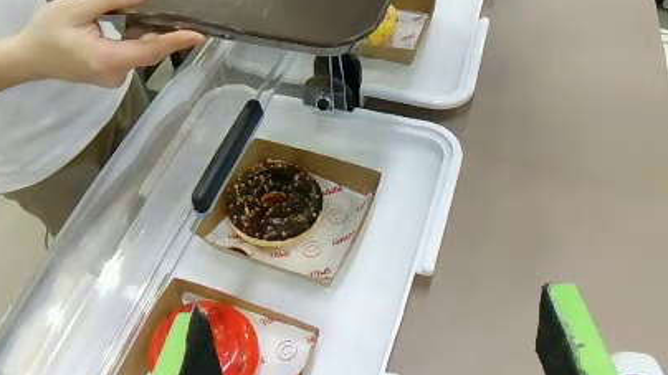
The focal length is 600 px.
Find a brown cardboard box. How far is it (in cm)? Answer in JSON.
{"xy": [176, 288], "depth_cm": 50.9}
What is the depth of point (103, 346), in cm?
49.3
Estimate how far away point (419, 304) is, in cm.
51.8
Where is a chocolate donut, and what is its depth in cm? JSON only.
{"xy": [275, 200], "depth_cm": 56.4}
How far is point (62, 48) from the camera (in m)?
0.439
